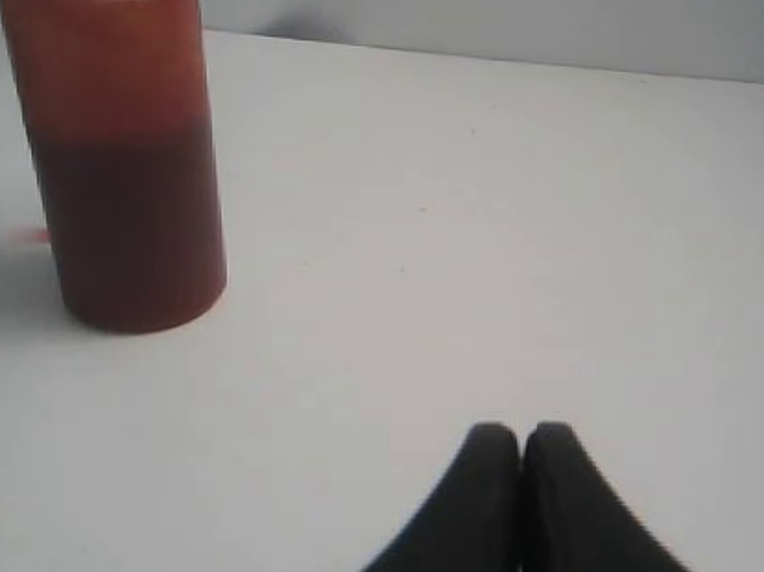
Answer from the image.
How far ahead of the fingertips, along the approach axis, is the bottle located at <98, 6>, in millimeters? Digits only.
255
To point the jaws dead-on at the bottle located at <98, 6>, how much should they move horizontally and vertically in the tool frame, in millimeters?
left by 149, up by 51
